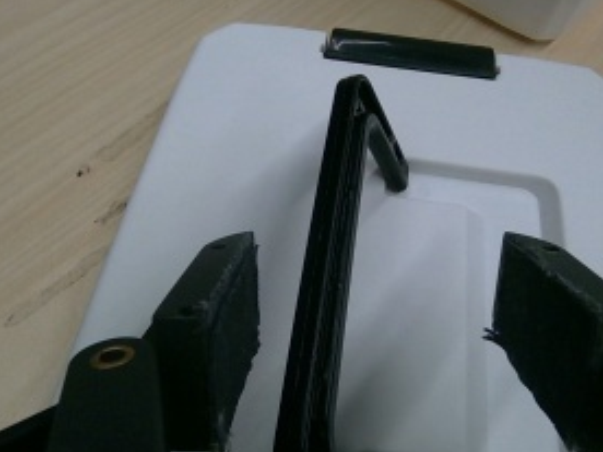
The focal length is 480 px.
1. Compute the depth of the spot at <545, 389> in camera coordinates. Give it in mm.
Around 78 mm.
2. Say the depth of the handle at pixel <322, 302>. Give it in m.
Close to 0.098 m.
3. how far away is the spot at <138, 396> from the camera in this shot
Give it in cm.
About 6.2 cm.
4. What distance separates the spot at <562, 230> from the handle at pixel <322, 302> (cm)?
Around 10.0 cm, point to point.
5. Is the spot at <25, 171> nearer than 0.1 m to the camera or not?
no
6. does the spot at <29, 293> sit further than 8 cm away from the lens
yes
